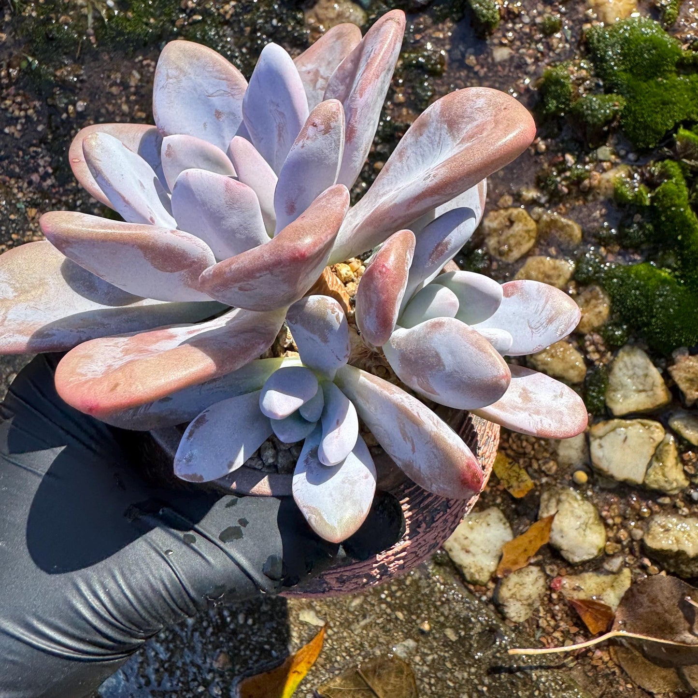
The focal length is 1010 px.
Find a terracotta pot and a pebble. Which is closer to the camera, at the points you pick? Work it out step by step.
Terracotta pot: pixel (415, 512), depth: about 30.3 cm
Pebble: pixel (597, 586), depth: about 39.8 cm
Depths: 30.3 < 39.8
Answer: terracotta pot
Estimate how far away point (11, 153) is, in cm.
40.0
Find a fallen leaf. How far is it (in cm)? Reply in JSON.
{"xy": [524, 547], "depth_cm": 40.0}
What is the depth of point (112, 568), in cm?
28.5
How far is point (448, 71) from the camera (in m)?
0.396
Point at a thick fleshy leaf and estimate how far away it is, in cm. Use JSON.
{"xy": [161, 362], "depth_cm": 24.7}
